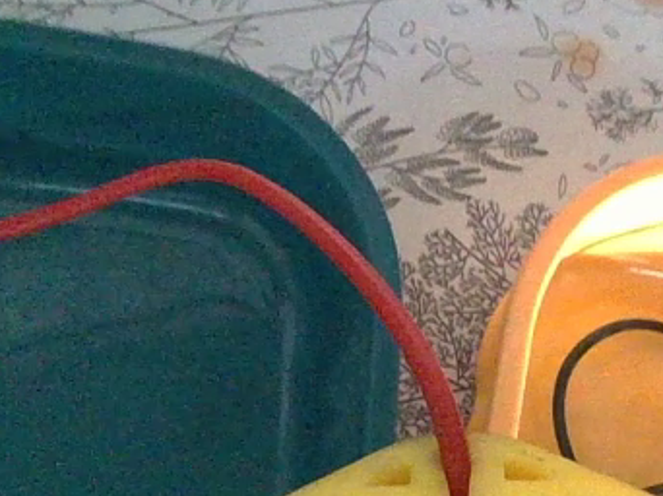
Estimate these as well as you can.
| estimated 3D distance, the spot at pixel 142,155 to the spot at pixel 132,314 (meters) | 0.042 |
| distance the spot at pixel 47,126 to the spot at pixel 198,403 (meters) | 0.075 |
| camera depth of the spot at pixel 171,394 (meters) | 0.198 |
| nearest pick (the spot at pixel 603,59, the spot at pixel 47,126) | spot at pixel 47,126 |
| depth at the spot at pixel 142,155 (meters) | 0.185 |
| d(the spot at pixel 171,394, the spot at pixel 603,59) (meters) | 0.163 |
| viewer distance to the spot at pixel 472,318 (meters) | 0.212 |
